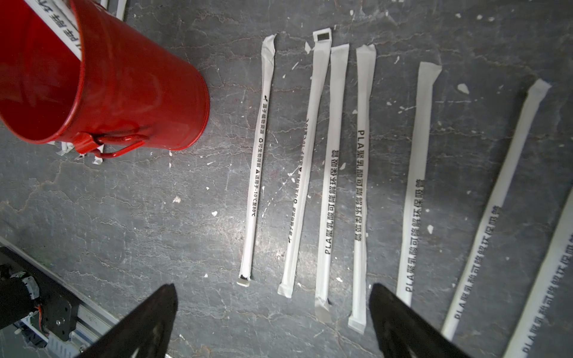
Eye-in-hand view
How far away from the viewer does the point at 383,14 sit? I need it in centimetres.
16.4 cm.
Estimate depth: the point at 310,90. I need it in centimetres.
18.3 cm.
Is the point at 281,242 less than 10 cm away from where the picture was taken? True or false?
False.
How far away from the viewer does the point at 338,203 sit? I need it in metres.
0.186 m.
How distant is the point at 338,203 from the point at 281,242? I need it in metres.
0.068 m.
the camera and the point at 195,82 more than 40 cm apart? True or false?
False.
